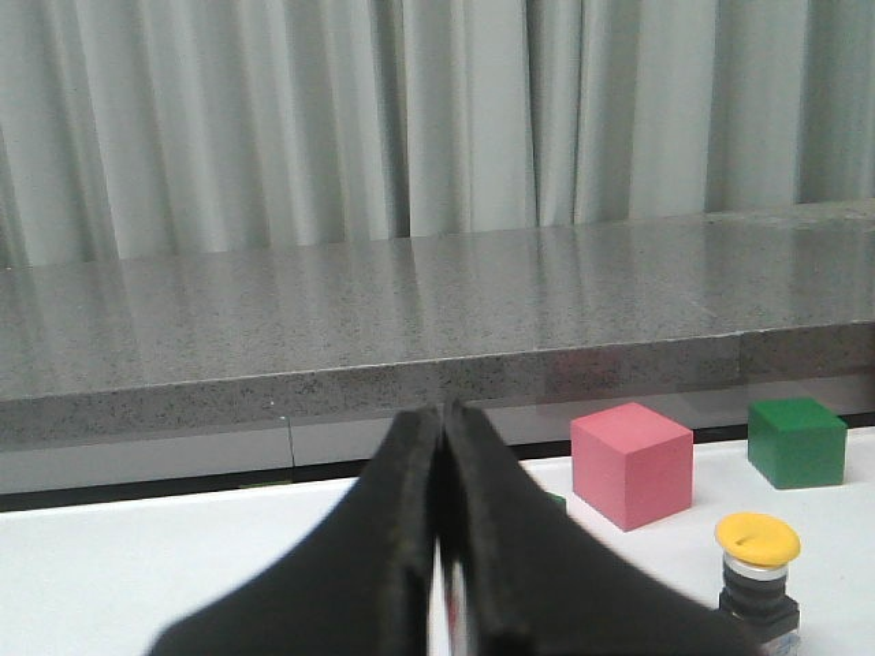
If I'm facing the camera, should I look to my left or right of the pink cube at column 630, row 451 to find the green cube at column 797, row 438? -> left
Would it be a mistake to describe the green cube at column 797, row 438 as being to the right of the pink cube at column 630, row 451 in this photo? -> no
